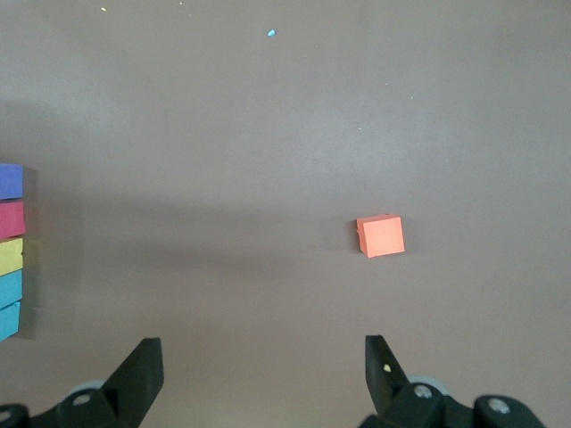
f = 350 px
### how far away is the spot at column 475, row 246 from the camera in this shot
approximately 0.621 m

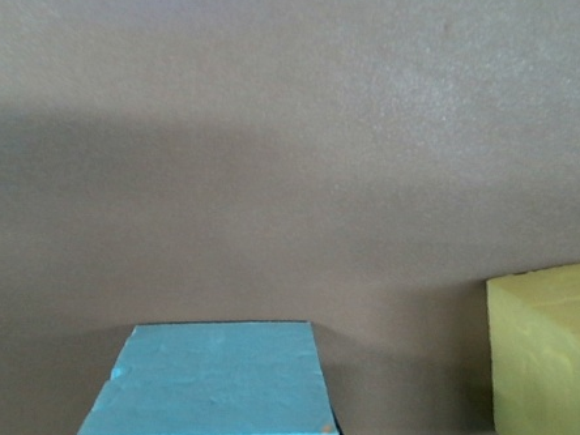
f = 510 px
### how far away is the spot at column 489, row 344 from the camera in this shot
approximately 0.175 m

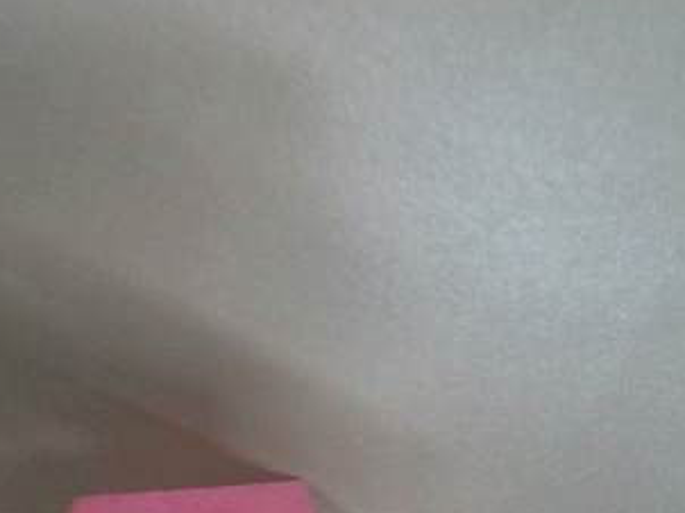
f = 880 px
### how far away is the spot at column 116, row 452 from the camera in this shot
approximately 0.212 m

